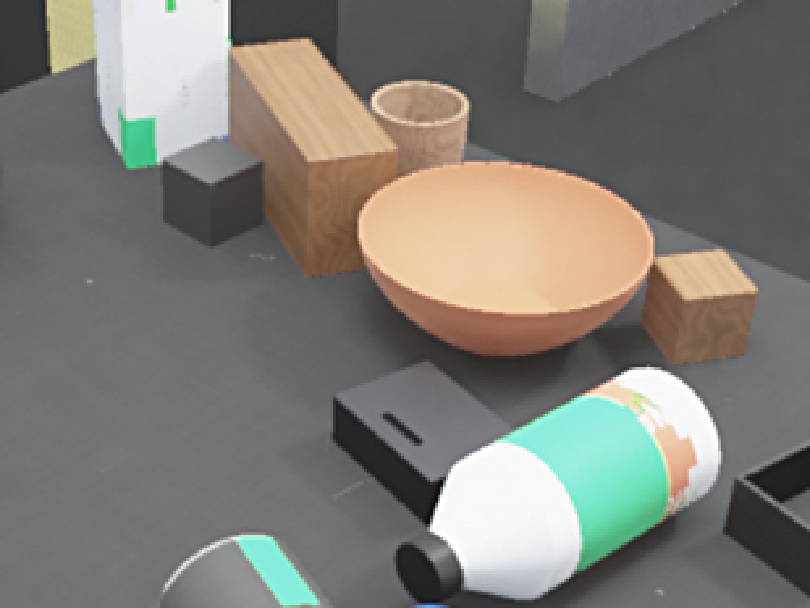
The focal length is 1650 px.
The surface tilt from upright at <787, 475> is 0°.
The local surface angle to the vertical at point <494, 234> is 44°.
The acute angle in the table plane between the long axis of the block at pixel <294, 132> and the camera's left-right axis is 68°.
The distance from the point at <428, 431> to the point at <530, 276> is 0.189 meters.
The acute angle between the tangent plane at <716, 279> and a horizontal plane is 0°.
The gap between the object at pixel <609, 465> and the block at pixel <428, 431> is 0.009 meters.
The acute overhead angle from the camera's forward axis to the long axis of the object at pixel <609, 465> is 46°.
